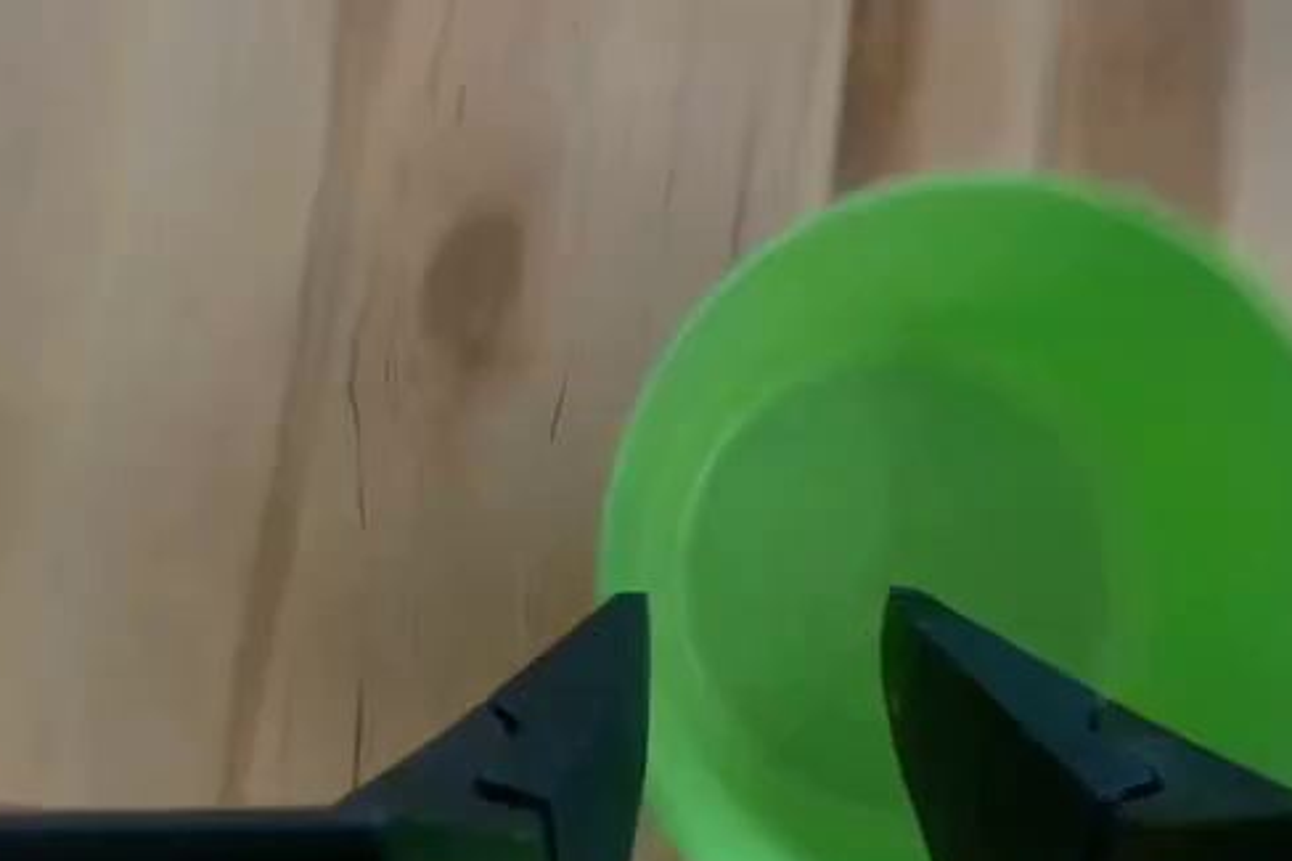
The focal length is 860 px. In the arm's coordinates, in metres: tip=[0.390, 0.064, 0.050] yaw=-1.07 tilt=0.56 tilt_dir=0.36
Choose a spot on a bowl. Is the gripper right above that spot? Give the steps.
Bowl: pixel (1025, 504)
Spot straight below the gripper: (727, 631)
Gap right in the picture ~ 0.057 m
Gap up in the picture ~ 0.023 m
Picture right, in the arm's axes = (cos(yaw), sin(yaw)) = (cos(-1.07), sin(-1.07)) = (0.480, -0.877)
Picture up, in the arm's axes = (-sin(yaw), cos(yaw)) = (0.877, 0.480)
Move = gap right * picture right + gap up * picture up = 0.057 * (0.480, -0.877) + 0.023 * (0.877, 0.480) = (0.048, -0.039) m
Goal = tip + move = (0.390, 0.064) + (0.048, -0.039) = (0.438, 0.025) m
Length of the move = sqrt(0.048**2 + (-0.039)**2) = 0.062 m
Lined up (within 0.02 m)? 0.062 >= 0.02, so no
